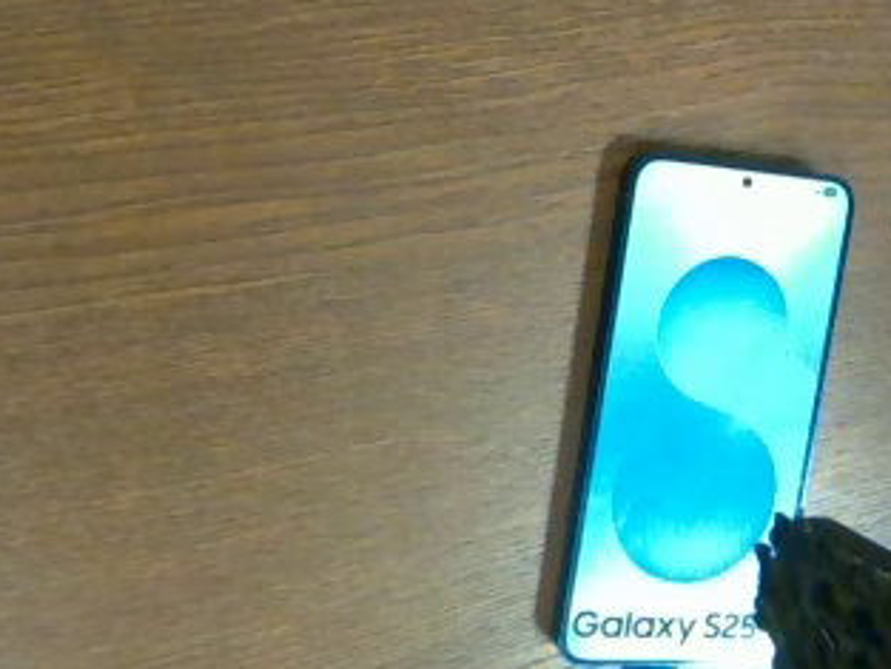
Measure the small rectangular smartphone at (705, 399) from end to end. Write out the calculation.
Real size ~ 15.7 cm
Edge pixels: (664, 663), (742, 168)
Size in the image = sqrt((742 - 664)**2 + (663 - 168)**2) = 501 px
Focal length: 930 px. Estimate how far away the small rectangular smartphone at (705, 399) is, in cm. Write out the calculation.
Depth = focal length * real size / size in the image = 930 * 15.7 / 501 = 29.1 cm
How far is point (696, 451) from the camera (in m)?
0.28
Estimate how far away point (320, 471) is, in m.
0.27
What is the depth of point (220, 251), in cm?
25.7
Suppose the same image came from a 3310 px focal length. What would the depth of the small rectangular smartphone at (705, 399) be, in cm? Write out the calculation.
Depth = focal length * real size / size in the image = 3310 * 15.7 / 501 = 103.7 cm
